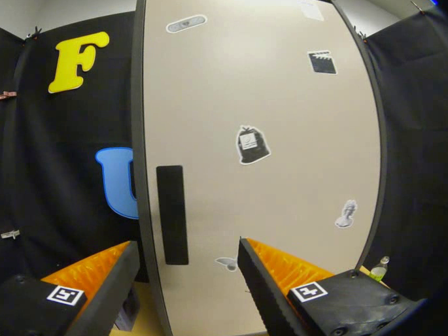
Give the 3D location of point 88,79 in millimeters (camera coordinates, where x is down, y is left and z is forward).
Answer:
(-393, 506, 632)

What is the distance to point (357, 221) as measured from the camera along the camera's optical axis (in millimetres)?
278

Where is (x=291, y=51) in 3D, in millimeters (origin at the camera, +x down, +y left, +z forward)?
(-178, -102, 245)

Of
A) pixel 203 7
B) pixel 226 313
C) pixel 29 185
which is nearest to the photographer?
pixel 203 7

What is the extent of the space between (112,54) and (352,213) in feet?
3.037

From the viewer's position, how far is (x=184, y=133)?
24.9cm

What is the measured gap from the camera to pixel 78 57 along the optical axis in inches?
23.97

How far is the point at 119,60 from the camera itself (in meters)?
0.649

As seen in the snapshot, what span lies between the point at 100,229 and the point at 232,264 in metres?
0.647

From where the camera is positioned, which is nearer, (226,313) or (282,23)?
(282,23)

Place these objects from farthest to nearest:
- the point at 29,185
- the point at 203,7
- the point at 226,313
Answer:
the point at 29,185, the point at 226,313, the point at 203,7

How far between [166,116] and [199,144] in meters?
0.055

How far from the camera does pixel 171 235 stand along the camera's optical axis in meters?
0.266

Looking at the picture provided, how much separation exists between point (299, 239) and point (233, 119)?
0.674 feet

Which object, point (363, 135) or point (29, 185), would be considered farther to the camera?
point (29, 185)

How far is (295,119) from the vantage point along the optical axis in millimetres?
255

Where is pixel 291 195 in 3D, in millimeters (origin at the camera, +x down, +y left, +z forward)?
(41, -86, 265)

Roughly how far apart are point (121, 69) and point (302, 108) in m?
0.710

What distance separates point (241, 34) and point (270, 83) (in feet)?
0.297

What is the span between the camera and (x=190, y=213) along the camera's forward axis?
0.856 ft

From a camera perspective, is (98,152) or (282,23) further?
(98,152)

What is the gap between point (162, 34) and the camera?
23.3 cm

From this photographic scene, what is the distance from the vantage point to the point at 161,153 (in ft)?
0.823
